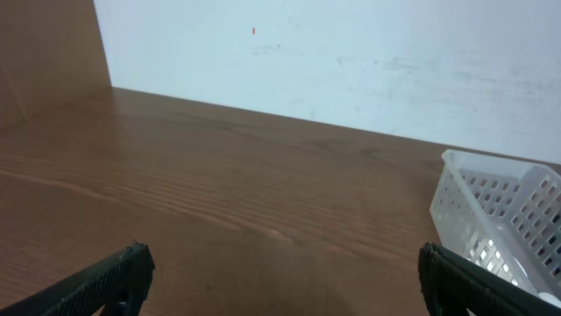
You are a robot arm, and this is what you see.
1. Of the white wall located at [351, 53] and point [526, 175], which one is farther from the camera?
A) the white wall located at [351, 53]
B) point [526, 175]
A
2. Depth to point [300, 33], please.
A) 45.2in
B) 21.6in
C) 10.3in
B
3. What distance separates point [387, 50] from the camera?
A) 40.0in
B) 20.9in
B
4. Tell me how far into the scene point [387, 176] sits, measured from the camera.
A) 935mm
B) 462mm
B
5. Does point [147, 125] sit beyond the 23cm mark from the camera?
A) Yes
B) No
A
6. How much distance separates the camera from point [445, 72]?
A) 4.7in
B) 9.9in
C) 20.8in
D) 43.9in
C
